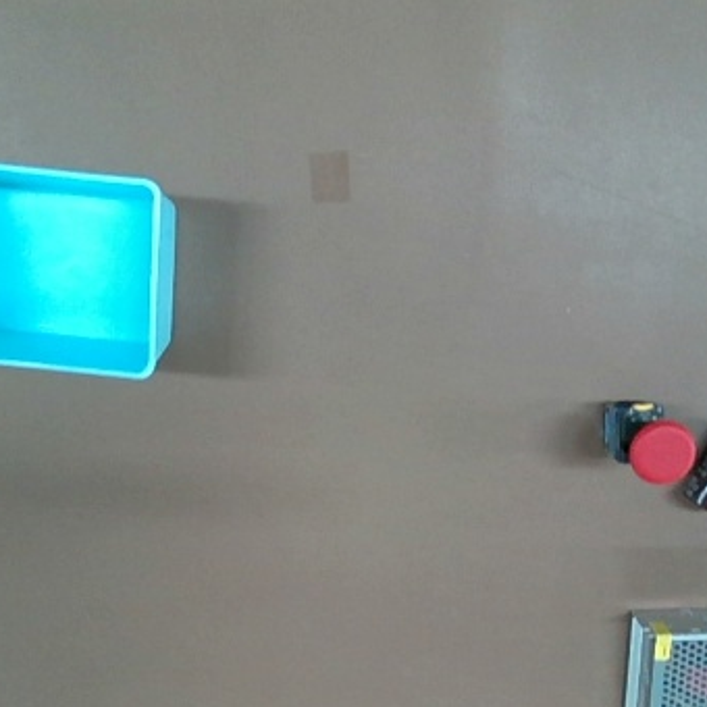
**Let's figure out how wide the red button is. Report lengths in mm.**
37 millimeters

